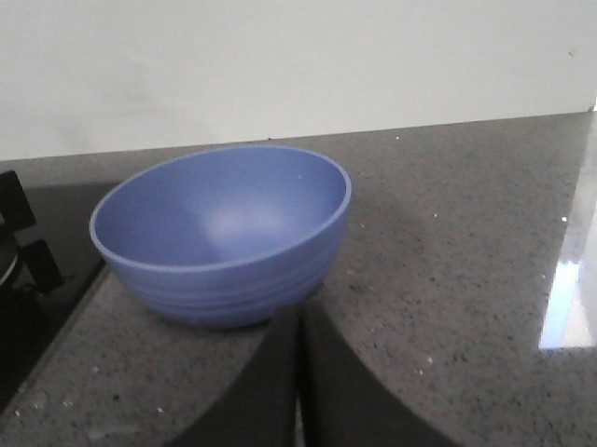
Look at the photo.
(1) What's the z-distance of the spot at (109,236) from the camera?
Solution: 10.2 inches
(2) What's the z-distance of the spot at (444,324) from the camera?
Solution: 10.2 inches
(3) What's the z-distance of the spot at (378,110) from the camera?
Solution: 21.2 inches
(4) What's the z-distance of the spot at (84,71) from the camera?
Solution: 20.5 inches
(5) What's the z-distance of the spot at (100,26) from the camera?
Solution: 19.7 inches
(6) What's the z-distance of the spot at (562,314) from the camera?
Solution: 10.2 inches
